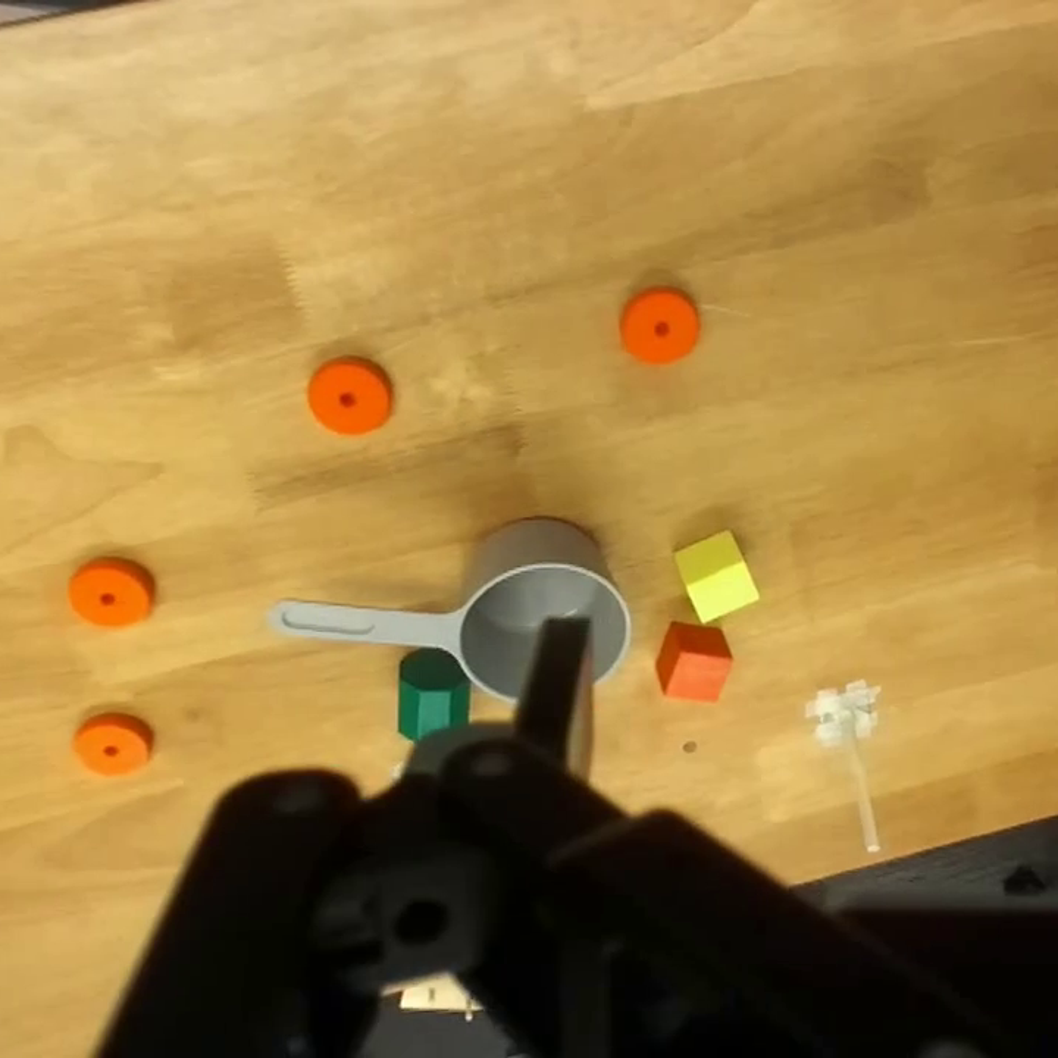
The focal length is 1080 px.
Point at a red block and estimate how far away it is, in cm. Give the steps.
Pixel: (694, 656)
Endpoints: (689, 700), (699, 626)
Apparent size = √((699 - 689)² + (700 - 626)²) = 75 px
Physical size ≈ 4.2 cm
Distance from the camera = focal length · physical size / apparent size = 1080 · 4.2 / 75 = 60.5 cm
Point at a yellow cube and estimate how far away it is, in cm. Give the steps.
Pixel: (713, 570)
Endpoints: (701, 541), (731, 612)
Apparent size = √((731 - 701)² + (612 - 541)²) = 77 px
Physical size ≈ 4.1 cm
Distance from the camera = focal length · physical size / apparent size = 1080 · 4.1 / 77 = 57.5 cm
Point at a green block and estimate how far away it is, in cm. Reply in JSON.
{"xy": [432, 685], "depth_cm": 56.1}
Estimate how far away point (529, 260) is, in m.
0.492
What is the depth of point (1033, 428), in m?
0.596
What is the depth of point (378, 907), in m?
0.110
